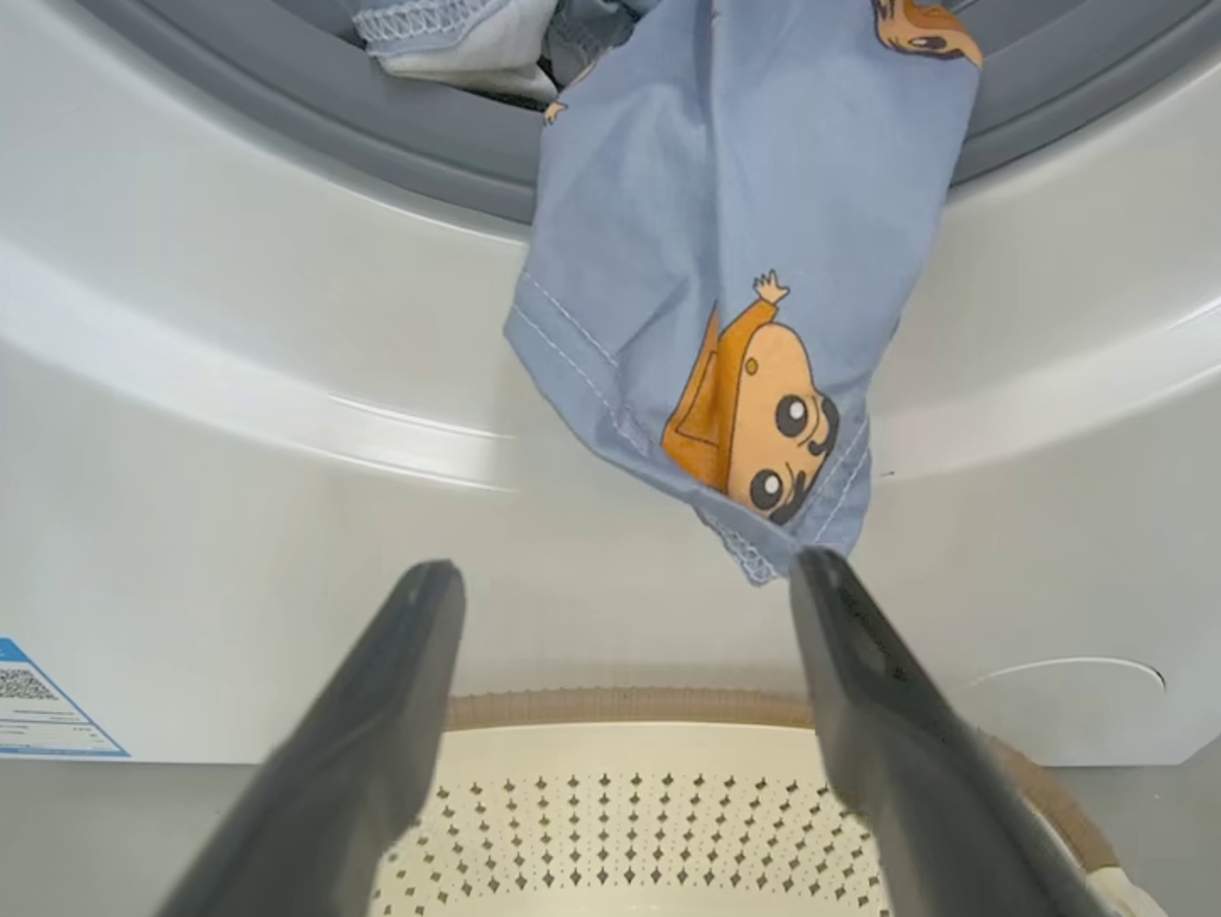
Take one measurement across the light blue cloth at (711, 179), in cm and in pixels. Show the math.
True span ≈ 8.0 cm
Endpoints: (544, 135), (933, 238)
Span in the image = sqrt((933 - 544)^2 + (238 - 135)^2) = 402 px
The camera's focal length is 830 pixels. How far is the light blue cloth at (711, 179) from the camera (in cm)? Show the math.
Distance = focal length * true span / span in the image = 830 * 8.0 / 402 = 16.5 cm
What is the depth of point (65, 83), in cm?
16.6
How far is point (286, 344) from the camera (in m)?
0.216
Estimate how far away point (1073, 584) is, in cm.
28.0
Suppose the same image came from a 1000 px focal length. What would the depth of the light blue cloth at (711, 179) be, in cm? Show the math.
Distance = focal length * true span / span in the image = 1000 * 8.0 / 402 = 19.9 cm
